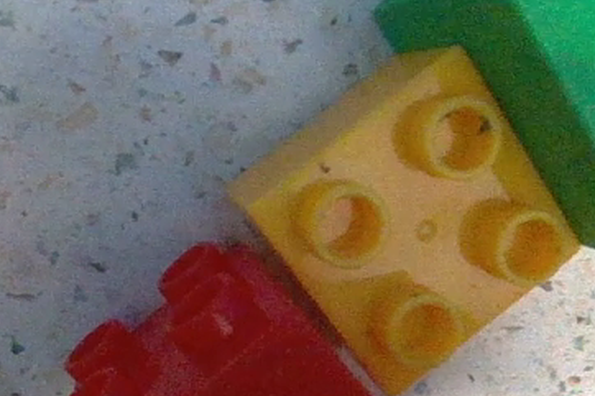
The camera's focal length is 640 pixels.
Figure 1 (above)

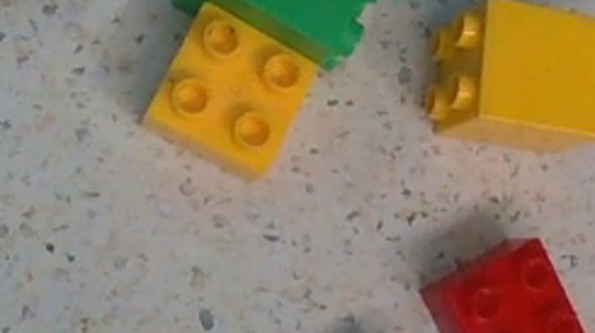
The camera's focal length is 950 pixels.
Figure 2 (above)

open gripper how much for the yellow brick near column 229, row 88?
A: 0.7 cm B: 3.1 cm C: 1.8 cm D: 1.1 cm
B
